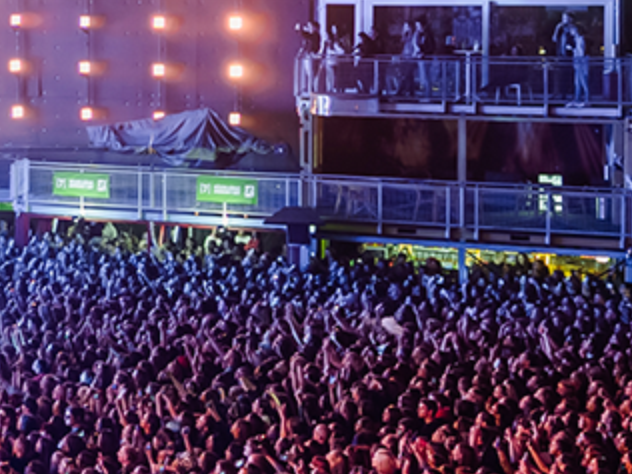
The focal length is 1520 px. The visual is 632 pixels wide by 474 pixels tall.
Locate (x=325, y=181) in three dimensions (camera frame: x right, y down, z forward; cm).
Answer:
(10, -80, 2185)

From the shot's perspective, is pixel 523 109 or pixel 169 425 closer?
pixel 169 425

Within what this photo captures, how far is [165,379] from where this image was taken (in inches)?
519

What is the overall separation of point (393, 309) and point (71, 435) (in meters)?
6.61

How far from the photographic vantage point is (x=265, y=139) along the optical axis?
26227mm

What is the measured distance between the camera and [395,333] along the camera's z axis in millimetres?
15384

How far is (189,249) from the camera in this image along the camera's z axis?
74.5ft

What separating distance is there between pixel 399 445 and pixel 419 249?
38.4 feet

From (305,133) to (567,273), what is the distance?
5686 millimetres

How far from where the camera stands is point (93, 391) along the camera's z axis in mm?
12199

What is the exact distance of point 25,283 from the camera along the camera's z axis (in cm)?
1713

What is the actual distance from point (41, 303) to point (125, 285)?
91.0 inches

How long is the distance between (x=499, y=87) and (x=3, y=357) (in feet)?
36.1

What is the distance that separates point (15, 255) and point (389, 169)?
8491 millimetres

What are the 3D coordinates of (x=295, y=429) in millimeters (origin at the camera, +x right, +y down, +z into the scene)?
(-181, 1486, 12025)

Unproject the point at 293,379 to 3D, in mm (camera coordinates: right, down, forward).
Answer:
(-216, 1219, 13310)

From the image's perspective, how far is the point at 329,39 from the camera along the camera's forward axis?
23.5 meters

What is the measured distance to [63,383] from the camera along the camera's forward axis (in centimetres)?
1235

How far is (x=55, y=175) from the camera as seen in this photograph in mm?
23269
